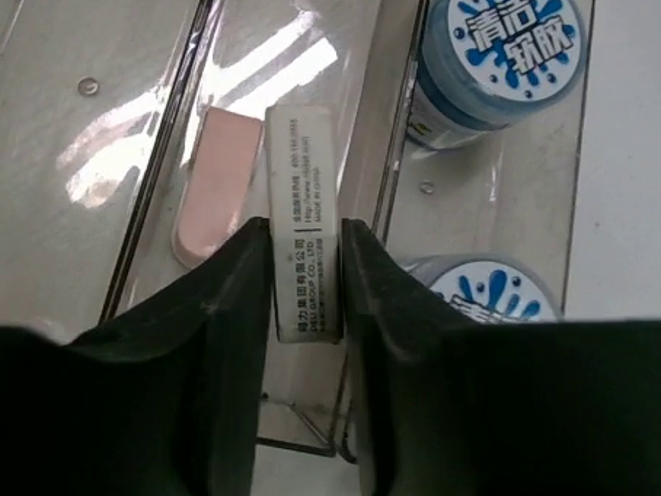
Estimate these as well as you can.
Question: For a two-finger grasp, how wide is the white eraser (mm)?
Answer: 16

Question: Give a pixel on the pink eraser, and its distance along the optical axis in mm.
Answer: [217, 181], 210 mm

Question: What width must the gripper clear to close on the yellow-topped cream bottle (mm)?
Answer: No yellow-topped cream bottle visible

